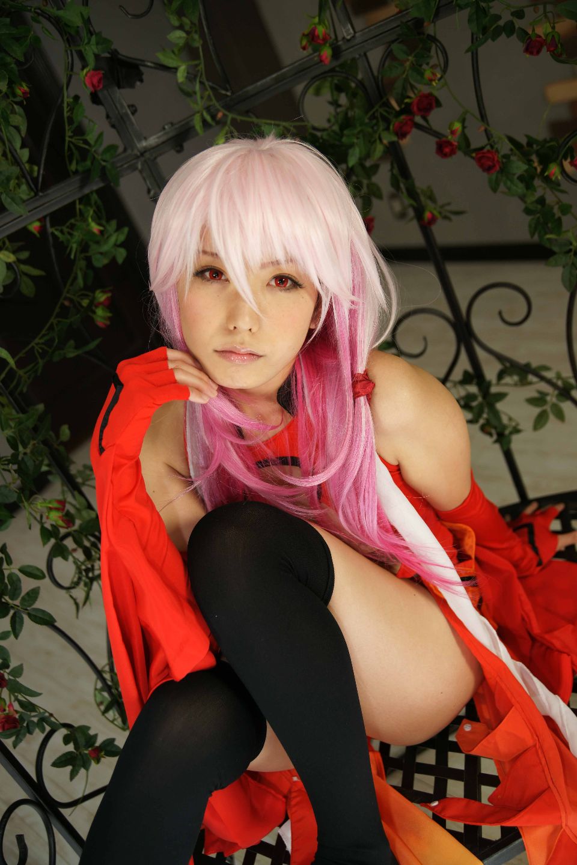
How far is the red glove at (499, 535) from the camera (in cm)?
103.0
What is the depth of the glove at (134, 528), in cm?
81.0
